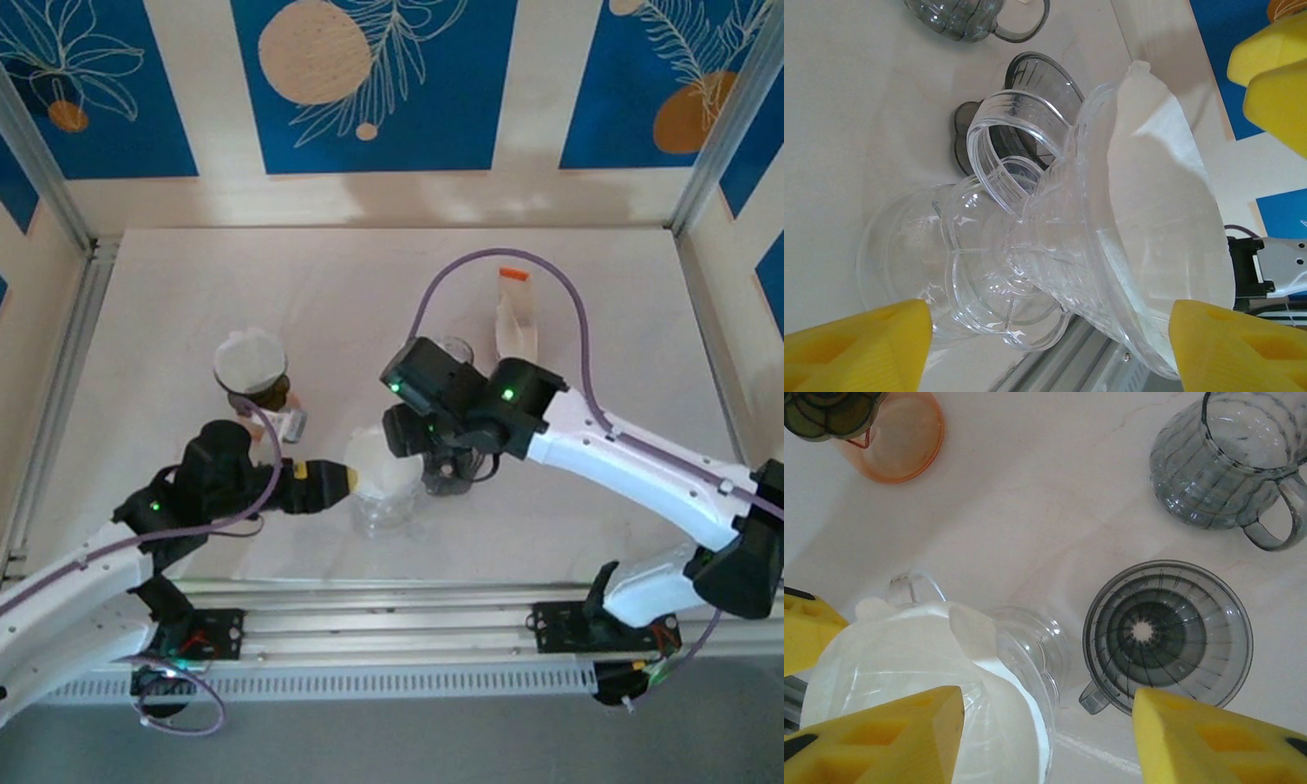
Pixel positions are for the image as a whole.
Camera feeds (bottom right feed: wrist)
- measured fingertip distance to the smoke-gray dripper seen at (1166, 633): 20 cm.
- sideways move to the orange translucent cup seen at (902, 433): 15 cm to the left.
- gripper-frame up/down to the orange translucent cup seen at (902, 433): 7 cm up.
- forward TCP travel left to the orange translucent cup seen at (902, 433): 29 cm.
